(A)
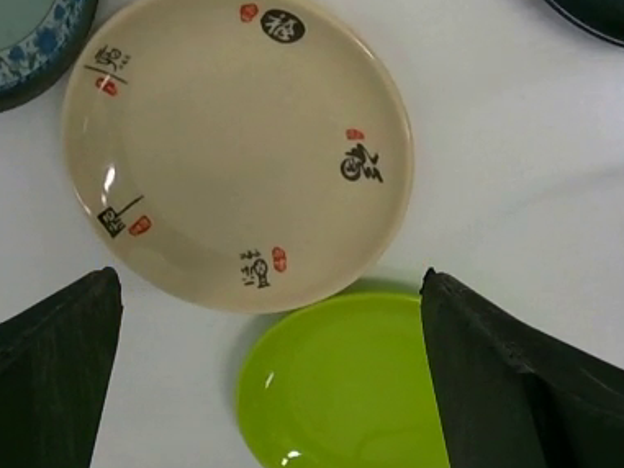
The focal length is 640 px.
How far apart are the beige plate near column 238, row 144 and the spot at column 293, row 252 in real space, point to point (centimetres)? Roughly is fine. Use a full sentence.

Between the beige plate near column 238, row 144 and the spot at column 293, row 252, the distance is 6 cm.

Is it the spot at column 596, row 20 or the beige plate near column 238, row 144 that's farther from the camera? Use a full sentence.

As for the spot at column 596, row 20 and the beige plate near column 238, row 144, the farther away is the beige plate near column 238, row 144.

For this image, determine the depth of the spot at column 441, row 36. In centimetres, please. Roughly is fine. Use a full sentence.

From where the picture was taken, the spot at column 441, row 36 is about 25 cm away.

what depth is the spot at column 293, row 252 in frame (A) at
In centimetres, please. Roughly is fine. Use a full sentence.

The distance between the lens and the spot at column 293, row 252 in frame (A) is 30 cm.

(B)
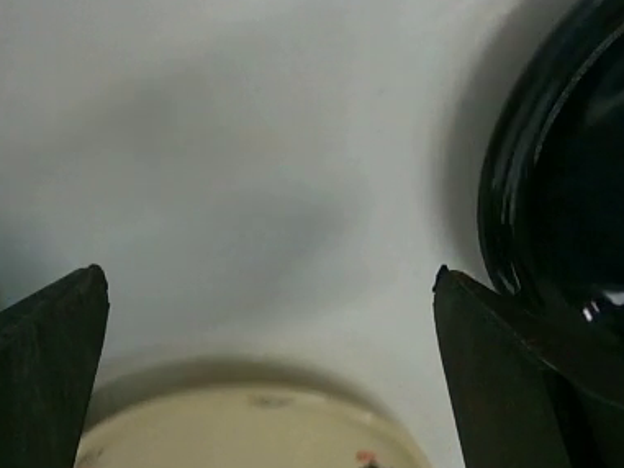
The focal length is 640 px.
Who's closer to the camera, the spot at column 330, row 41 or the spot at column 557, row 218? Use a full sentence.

Of the spot at column 330, row 41 and the spot at column 557, row 218, the shallower in depth is the spot at column 330, row 41.

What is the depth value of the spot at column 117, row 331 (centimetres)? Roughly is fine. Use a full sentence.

In camera coordinates, the spot at column 117, row 331 has a depth of 21 cm.

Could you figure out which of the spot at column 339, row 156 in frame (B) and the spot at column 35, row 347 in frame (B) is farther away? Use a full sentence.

Of the spot at column 339, row 156 in frame (B) and the spot at column 35, row 347 in frame (B), the one sitting further away is the spot at column 339, row 156 in frame (B).

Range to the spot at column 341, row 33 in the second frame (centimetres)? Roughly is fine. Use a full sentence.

The range from the camera to the spot at column 341, row 33 in the second frame is 16 cm.

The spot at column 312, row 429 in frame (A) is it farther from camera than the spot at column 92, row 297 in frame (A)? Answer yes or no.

Yes

